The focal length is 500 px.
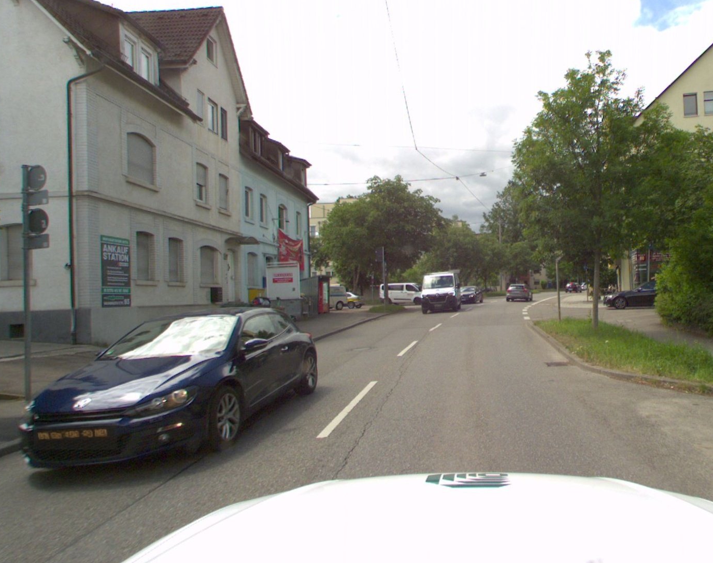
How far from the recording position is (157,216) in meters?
18.2

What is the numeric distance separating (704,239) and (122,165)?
53.2ft

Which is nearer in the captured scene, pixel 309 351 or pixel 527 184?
pixel 309 351

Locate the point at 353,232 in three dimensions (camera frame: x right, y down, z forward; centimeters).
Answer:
(8, -305, 3262)

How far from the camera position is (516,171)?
42.9 ft

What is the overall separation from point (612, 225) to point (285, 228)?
20862 mm

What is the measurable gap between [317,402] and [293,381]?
0.71 metres

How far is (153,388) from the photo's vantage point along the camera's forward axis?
5305mm

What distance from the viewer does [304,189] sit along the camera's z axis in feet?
102

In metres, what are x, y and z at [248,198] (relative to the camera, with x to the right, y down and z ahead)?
(-4.80, -3.90, 25.51)

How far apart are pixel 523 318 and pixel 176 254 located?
44.8 ft

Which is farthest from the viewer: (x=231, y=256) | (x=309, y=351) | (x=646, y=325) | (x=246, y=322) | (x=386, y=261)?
(x=386, y=261)

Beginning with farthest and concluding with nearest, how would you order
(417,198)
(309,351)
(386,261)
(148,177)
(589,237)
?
1. (386,261)
2. (417,198)
3. (148,177)
4. (589,237)
5. (309,351)

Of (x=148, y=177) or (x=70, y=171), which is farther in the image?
(x=148, y=177)

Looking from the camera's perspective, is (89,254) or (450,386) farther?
(89,254)

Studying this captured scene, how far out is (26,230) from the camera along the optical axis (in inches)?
370

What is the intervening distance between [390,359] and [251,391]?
479 cm

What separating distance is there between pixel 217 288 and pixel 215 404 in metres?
16.5

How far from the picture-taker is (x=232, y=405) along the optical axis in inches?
226

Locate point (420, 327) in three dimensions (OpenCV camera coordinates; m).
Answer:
(2.45, 1.68, 18.36)

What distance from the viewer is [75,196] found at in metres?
15.3

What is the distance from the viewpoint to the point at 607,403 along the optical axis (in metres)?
5.71

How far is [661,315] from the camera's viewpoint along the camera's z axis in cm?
1319
